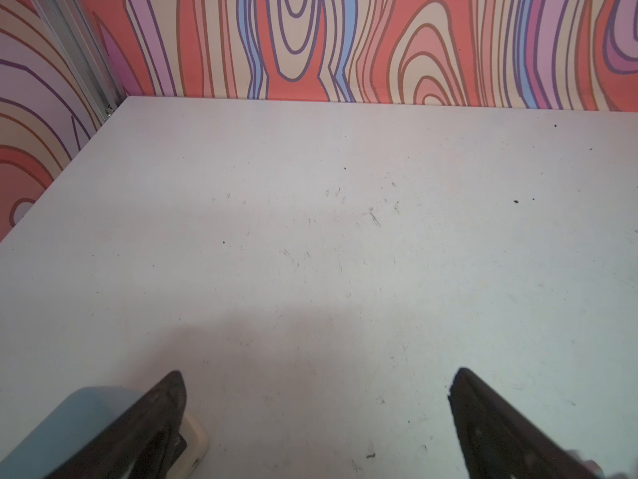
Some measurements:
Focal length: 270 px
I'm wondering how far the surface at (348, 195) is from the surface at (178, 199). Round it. 16 centimeters
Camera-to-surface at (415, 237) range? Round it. 23 centimeters
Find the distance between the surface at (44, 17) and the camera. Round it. 30 centimeters
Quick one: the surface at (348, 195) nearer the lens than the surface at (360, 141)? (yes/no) yes
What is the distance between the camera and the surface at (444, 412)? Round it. 16 centimeters
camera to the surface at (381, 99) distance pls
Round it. 41 centimeters
